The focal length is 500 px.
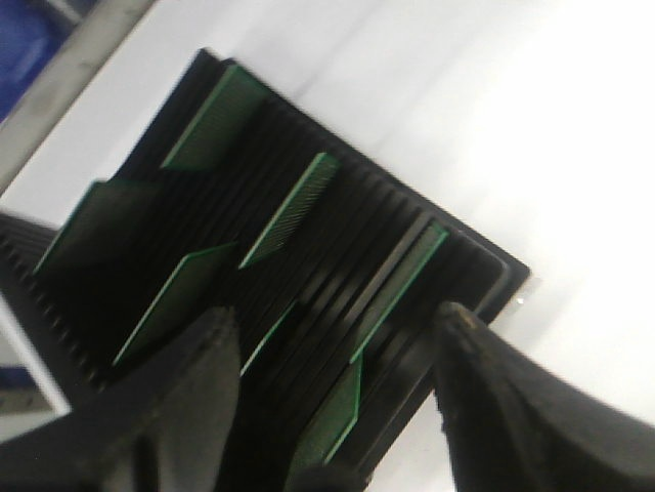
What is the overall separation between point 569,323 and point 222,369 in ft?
0.692

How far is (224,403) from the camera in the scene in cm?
11.0

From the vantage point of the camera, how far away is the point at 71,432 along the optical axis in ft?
0.225

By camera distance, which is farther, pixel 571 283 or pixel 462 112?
pixel 462 112

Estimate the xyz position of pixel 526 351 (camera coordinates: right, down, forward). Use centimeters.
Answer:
(10.3, 6.6, 26.2)

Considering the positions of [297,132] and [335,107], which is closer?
[297,132]

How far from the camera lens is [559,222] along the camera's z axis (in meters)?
0.272

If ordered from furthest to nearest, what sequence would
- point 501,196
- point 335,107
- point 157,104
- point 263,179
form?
point 157,104
point 335,107
point 263,179
point 501,196

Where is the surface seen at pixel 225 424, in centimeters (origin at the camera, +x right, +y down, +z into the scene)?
(-2.3, 4.5, 11.3)

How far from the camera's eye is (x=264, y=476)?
0.257 m

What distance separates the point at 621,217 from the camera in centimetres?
26.2

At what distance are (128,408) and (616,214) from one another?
0.859ft

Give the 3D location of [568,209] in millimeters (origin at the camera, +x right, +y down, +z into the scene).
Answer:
(129, -7, 272)

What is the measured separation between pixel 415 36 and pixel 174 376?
0.301m

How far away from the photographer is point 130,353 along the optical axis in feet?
0.811

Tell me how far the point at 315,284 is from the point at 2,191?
321mm

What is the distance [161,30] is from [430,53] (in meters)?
0.233

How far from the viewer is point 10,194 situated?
1.425ft

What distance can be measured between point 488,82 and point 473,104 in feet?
0.052

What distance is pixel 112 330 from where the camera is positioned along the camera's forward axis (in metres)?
0.270

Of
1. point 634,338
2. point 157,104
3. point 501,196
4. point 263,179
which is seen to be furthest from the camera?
point 157,104

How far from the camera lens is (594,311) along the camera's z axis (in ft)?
0.839

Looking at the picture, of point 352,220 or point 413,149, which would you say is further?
point 413,149
